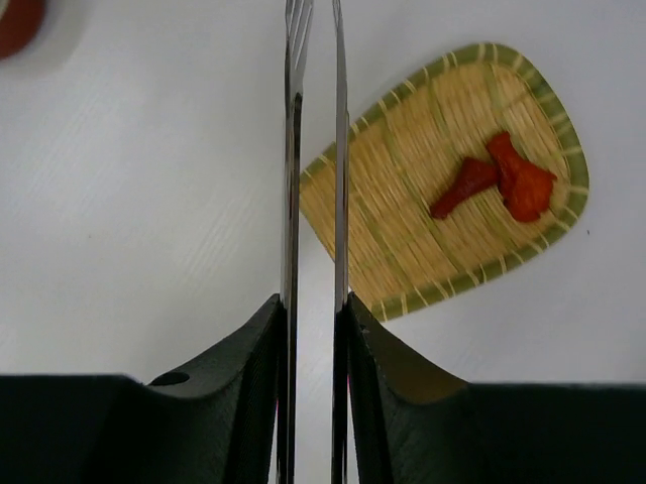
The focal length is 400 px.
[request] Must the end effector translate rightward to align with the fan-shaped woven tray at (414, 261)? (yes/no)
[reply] Yes.
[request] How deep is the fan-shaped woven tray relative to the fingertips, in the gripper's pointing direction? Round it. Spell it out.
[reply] Twelve centimetres.
